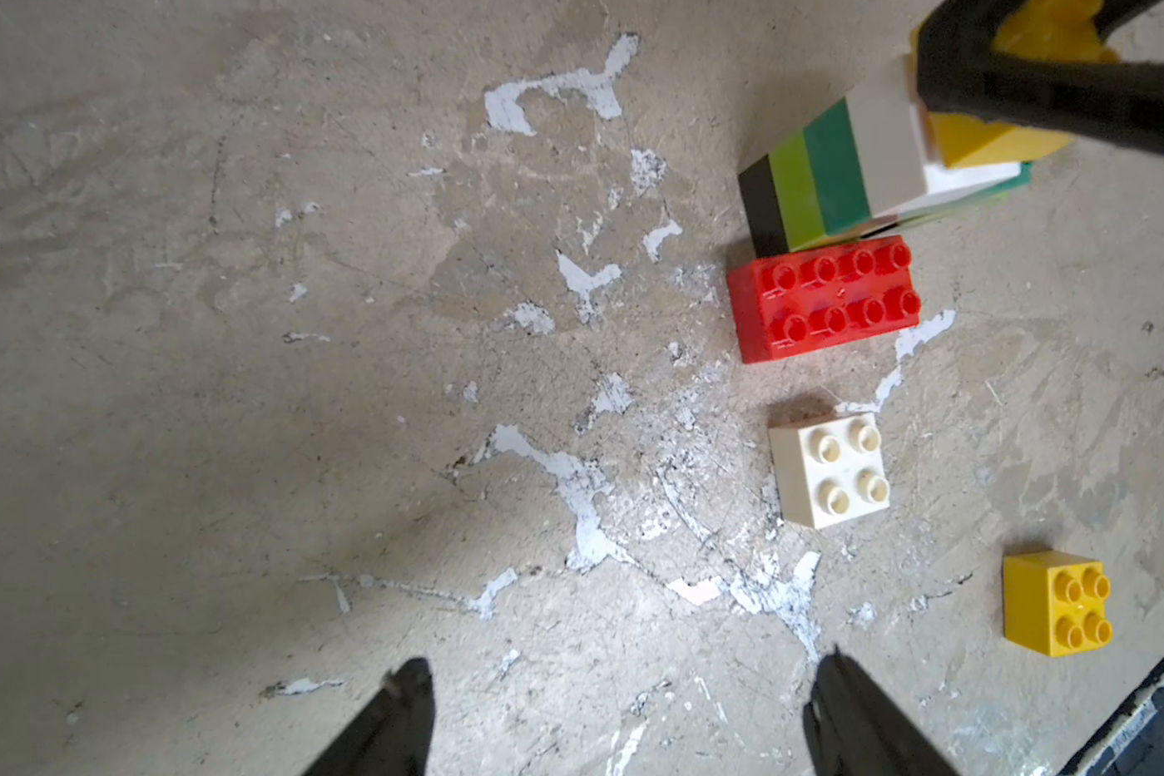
(1) Would turning the camera left reduce the error in centring the white brick near column 830, row 472?
Solution: no
(2) Starting at the white brick near column 830, row 472 in the picture, which horizontal direction leads away from the loose yellow brick near column 1052, row 602, right or left?
Solution: left
(3) Moving your eyes downward from the top of the picture, which do you hit first: the loose yellow brick near column 1052, row 602 or the red brick near column 825, row 299?
Solution: the red brick
(4) Measuring in pixels up from the bottom edge of the photo, is the giraffe at a lesser height than the white brick near column 830, row 472?
Solution: no
(5) Is the loose yellow brick near column 1052, row 602 lost if only the left half of the frame is kept?
Solution: yes
